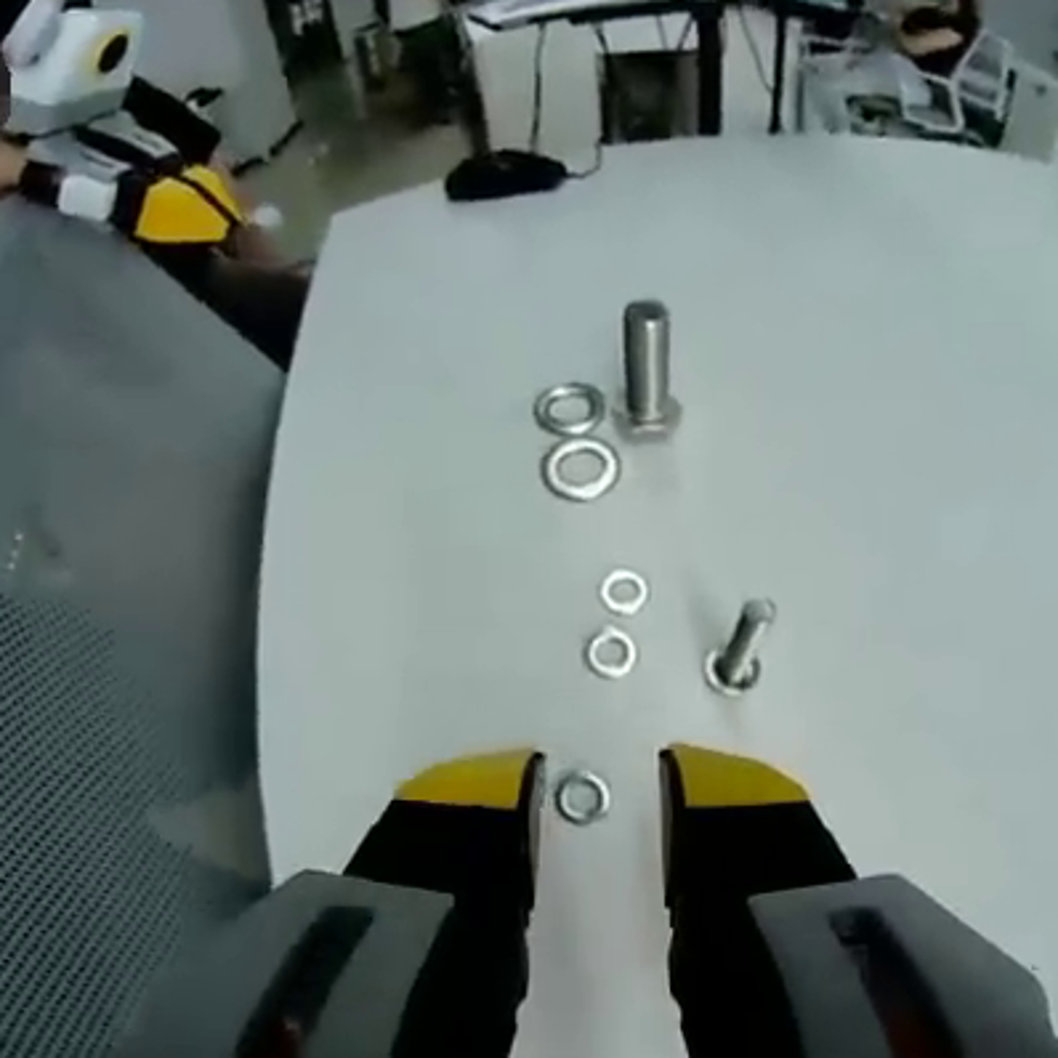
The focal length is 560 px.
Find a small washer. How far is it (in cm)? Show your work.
Pixel: (575, 447)
Edges: (543, 469), (618, 469)
Apparent size = 618 - 543 = 75 px
Real size ≈ 3.4 cm
Depth = focal length · real size / apparent size = 560 · 3.4 / 75 = 25.4 cm
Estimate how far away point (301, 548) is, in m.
0.249
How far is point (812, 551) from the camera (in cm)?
22.4
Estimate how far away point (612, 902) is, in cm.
15.3
